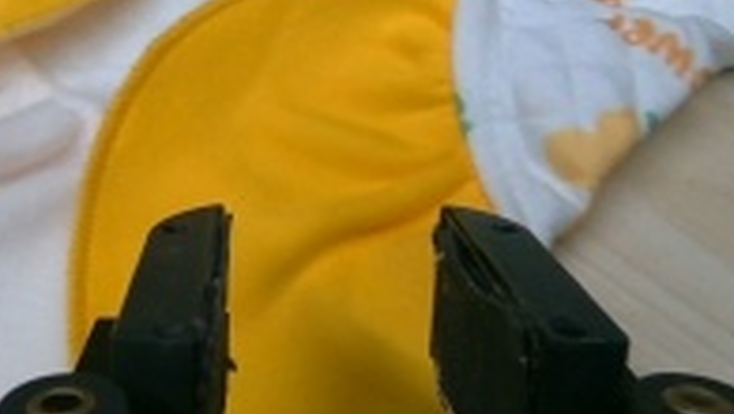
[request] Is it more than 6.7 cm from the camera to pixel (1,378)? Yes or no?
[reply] yes
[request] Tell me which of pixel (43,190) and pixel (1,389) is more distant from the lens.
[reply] pixel (43,190)
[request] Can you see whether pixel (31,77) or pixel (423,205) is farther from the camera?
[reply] pixel (31,77)
